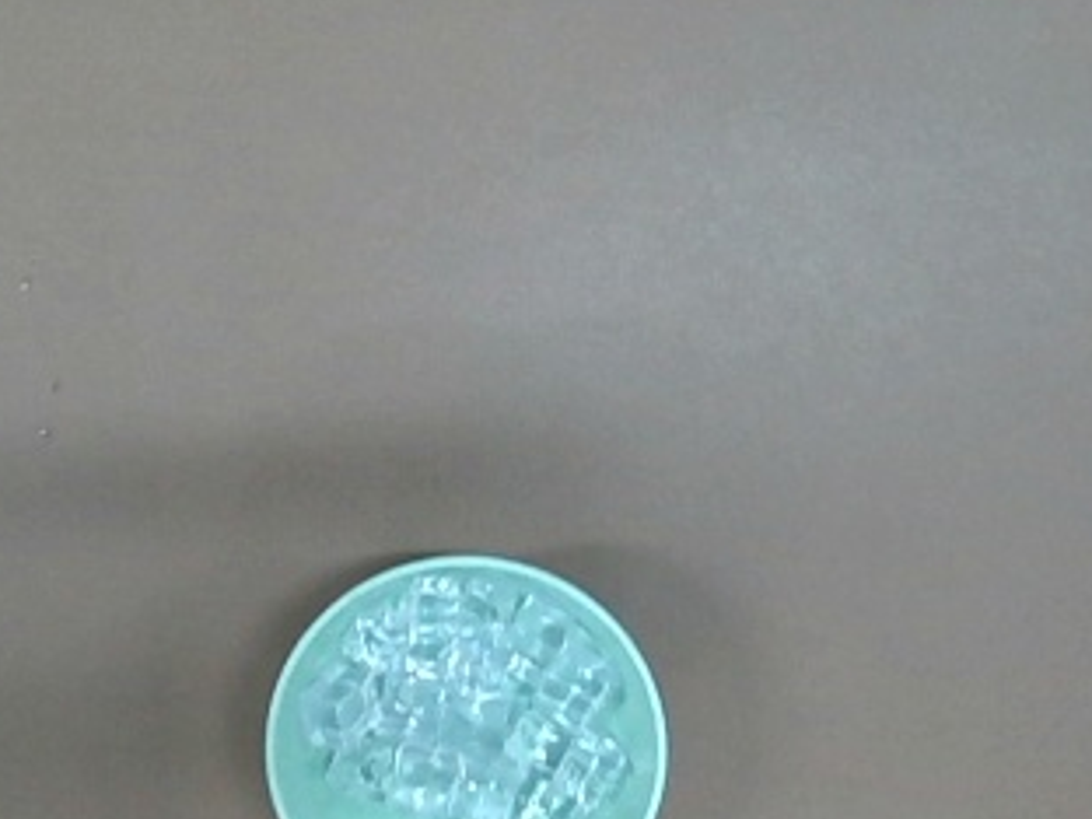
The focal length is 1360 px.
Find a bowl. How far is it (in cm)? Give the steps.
Location: (306, 799)
Opposite edges: (264, 750), (666, 750)
Apparent size = 666 − 264 = 402 px
Physical size ≈ 13.6 cm
Depth = focal length × physical size / apparent size = 1360 × 13.6 / 402 = 46.0 cm
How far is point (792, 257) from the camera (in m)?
0.48
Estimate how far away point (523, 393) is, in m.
0.49
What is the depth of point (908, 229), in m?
0.48
